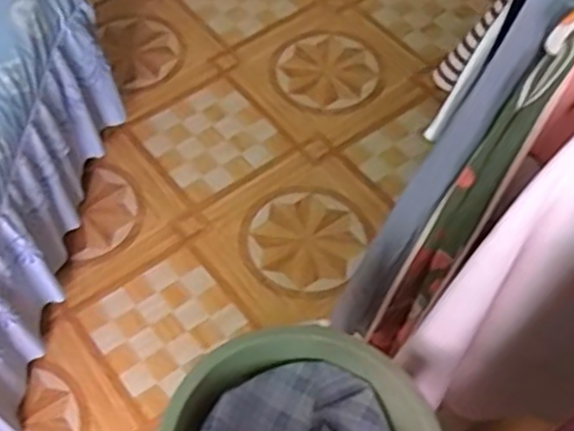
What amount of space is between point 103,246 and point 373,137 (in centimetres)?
78.5

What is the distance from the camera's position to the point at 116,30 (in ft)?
6.73

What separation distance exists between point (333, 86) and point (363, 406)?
51.90 inches

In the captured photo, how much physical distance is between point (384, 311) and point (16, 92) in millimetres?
816

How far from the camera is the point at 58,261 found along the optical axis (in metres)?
1.55

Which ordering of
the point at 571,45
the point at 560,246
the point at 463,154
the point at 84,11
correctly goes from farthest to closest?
the point at 84,11
the point at 463,154
the point at 560,246
the point at 571,45

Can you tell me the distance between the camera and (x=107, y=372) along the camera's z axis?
149.3cm

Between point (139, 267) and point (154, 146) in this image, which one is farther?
point (154, 146)

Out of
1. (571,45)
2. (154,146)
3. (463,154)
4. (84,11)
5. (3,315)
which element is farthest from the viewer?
(154,146)

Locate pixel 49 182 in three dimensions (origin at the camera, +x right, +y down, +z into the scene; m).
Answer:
(-0.520, -0.073, 1.471)

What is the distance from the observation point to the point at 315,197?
181.9 centimetres

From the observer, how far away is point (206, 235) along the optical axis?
5.645 ft

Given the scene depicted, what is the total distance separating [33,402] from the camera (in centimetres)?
142.1

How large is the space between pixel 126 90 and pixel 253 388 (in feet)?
4.37

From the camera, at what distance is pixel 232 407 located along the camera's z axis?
0.81m

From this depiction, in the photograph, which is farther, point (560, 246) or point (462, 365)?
point (462, 365)

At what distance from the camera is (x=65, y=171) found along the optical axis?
1532mm

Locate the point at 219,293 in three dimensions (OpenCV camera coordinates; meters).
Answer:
(-0.162, 0.187, 1.635)

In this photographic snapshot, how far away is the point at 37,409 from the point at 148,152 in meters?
0.75

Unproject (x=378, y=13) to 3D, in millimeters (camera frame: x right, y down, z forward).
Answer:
(261, -590, 2176)

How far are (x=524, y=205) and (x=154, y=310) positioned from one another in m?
1.07

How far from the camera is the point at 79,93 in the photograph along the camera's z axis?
1569mm

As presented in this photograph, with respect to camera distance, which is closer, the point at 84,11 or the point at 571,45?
the point at 571,45
